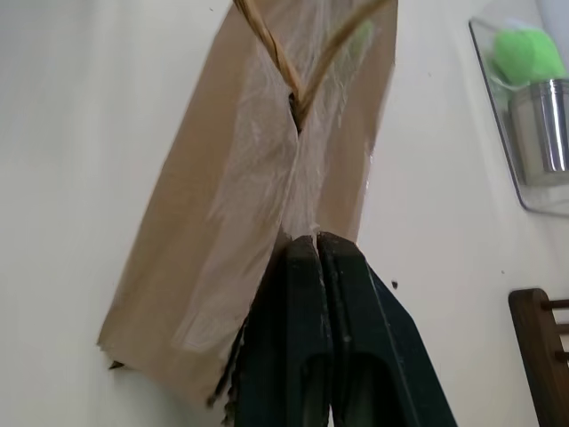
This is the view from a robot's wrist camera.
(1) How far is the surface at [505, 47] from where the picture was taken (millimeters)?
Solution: 396
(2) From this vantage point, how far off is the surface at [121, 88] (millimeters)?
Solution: 194
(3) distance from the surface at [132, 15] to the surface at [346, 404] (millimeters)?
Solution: 238
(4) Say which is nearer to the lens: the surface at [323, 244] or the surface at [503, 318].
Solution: surface at [323, 244]
